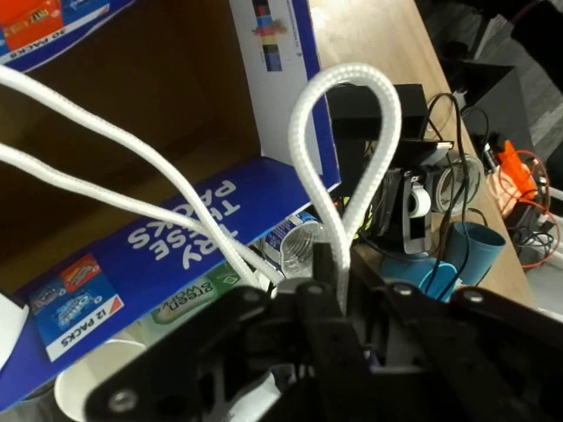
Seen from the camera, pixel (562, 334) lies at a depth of 4.4 in.
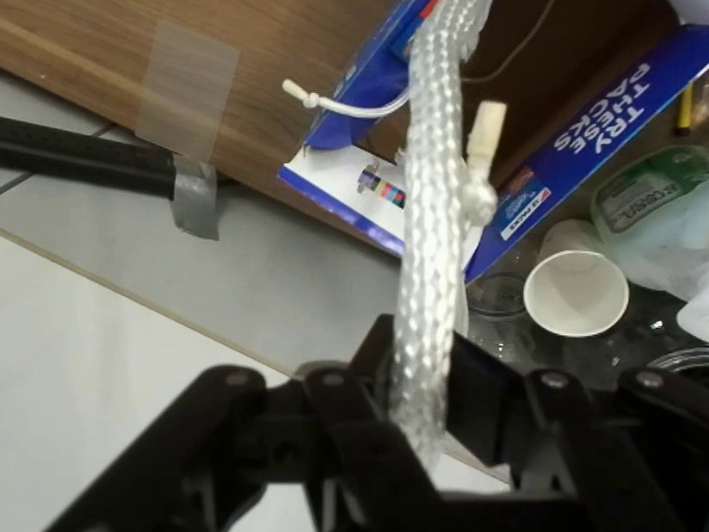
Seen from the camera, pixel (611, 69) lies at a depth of 21.4 in.
